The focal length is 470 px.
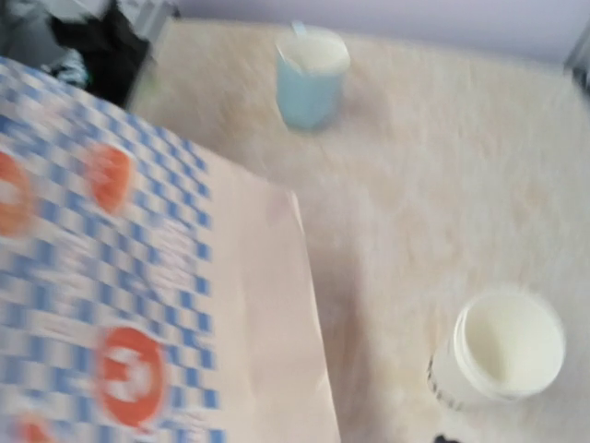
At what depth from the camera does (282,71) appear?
53.1 centimetres

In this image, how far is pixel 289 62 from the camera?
1.675ft

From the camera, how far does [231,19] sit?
2.557 ft

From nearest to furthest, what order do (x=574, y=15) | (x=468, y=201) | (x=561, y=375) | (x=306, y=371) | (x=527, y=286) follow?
(x=306, y=371) → (x=561, y=375) → (x=527, y=286) → (x=468, y=201) → (x=574, y=15)

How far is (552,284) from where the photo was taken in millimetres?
507

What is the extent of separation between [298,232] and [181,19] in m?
0.55

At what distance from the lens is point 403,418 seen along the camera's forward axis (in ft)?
1.36

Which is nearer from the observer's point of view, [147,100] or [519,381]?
[519,381]

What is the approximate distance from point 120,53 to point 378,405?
513 mm

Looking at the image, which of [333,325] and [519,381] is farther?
[333,325]

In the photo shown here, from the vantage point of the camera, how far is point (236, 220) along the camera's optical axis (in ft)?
1.18

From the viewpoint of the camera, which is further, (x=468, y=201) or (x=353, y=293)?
(x=468, y=201)

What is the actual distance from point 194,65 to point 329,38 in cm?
22.0

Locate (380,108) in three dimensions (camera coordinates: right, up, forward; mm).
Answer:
(126, 159, 643)

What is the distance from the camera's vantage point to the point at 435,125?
0.63m

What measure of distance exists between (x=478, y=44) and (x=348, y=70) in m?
0.28

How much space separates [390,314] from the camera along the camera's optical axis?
0.47 m

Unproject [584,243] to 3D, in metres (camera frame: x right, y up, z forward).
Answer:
(0.378, -0.027, 0.544)

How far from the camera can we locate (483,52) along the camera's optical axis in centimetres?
79.4

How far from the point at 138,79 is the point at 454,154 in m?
0.45

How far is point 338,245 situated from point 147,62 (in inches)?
15.08

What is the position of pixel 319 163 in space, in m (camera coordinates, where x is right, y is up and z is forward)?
(0.036, 0.072, 0.578)

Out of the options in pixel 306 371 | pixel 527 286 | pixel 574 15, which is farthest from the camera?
pixel 574 15
